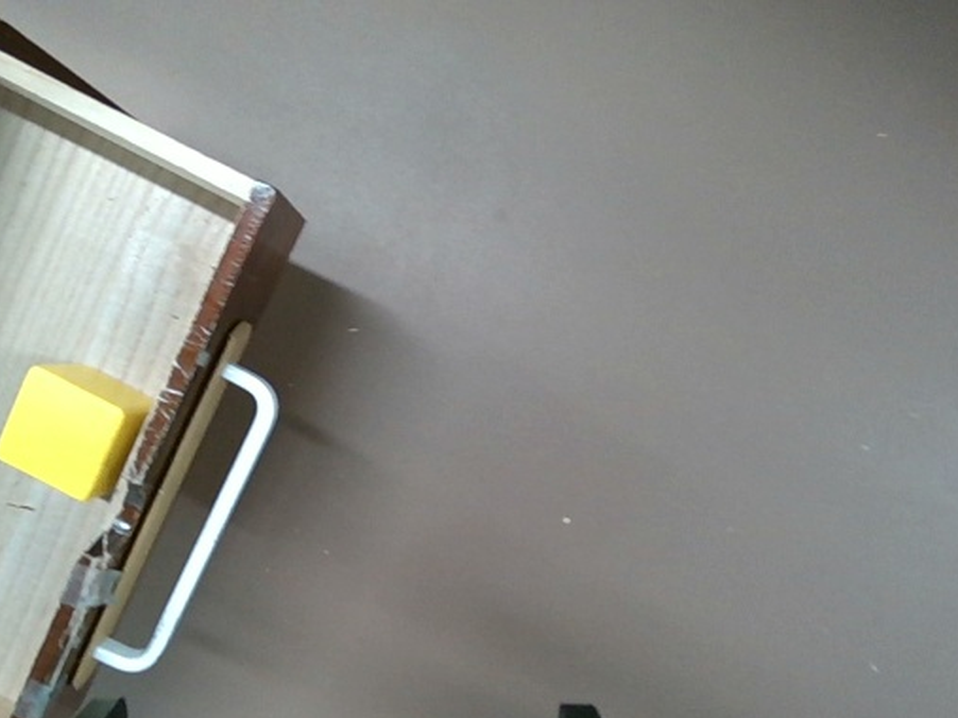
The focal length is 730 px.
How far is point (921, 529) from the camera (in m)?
0.46
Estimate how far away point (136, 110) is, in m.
0.48
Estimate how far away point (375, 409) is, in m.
0.49
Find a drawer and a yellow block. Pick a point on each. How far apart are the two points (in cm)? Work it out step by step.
Drawer: pixel (29, 225), depth ≈ 37.7 cm
Yellow block: pixel (76, 420), depth ≈ 33.9 cm
Offset in the image plane ≈ 11.1 cm
Depth offset = 37.7 − 33.9 = 3.8 cm
Straight-line distance = √(offset in the image plane² + depth offset²) = √(11.1² + 3.8²) = 11.7 cm
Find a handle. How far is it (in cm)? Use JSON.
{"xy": [131, 660], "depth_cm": 37.0}
